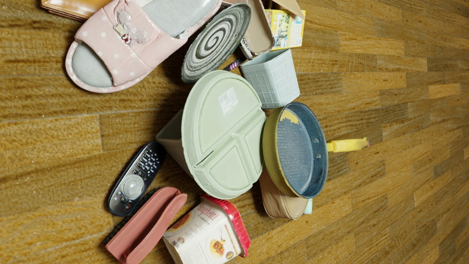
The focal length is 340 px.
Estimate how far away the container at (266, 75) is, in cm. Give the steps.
Opposite edges: (263, 53), (282, 106)
Actual size ~ 12.5 cm
Apparent size = sqrt((282 - 263)**2 + (106 - 53)**2) = 56 px
Distance from the camera = focal length * actual size / apparent size = 340 * 12.5 / 56 = 75.9 cm
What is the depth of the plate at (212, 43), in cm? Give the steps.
Opposite edges: (249, 6), (182, 81)
Actual size ~ 18.2 cm
Apparent size = sqrt((249 - 182)**2 + (81 - 6)**2) = 101 px
Distance from the camera = focal length * actual size / apparent size = 340 * 18.2 / 101 = 61.3 cm
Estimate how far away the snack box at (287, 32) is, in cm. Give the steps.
Opposite edges: (283, 10), (283, 48)
Actual size ~ 9.2 cm
Apparent size = 48 - 10 = 38 px
Distance from the camera = focal length * actual size / apparent size = 340 * 9.2 / 38 = 82.3 cm
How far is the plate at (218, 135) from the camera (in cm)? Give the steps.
Opposite edges: (227, 71), (217, 198)
Actual size ~ 22.5 cm
Apparent size = sqrt((227 - 217)**2 + (198 - 71)**2) = 127 px
Distance from the camera = focal length * actual size / apparent size = 340 * 22.5 / 127 = 60.2 cm
